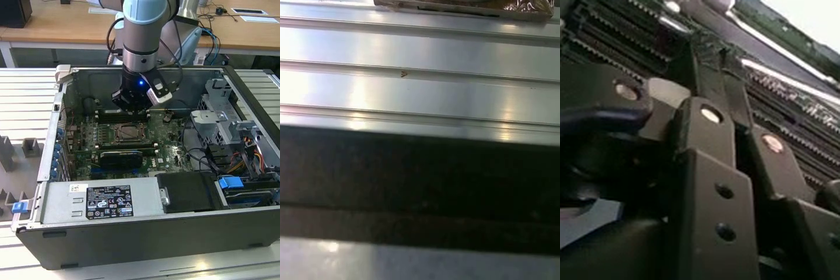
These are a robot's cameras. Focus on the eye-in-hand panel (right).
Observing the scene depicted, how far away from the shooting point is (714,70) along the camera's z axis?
144 mm

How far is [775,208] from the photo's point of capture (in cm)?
10.5

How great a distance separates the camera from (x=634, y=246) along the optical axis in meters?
0.082

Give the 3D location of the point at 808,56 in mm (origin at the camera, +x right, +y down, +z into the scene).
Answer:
(30, -24, 159)

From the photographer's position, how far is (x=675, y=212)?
3.41 inches

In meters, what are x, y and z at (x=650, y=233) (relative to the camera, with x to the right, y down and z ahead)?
(-0.008, 0.014, 0.086)

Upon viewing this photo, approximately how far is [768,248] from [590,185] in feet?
0.115

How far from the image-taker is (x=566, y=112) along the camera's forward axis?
9.5 cm

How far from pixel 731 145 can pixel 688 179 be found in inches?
0.90

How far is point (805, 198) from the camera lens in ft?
0.372

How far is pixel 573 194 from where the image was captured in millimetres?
107

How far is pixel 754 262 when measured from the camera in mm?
81

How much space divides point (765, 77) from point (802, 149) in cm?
3.0

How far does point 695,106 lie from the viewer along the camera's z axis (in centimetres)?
11.8

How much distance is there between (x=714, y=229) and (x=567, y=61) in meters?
0.094

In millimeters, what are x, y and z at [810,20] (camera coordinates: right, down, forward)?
(29, -31, 148)

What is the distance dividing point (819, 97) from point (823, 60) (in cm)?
1.4
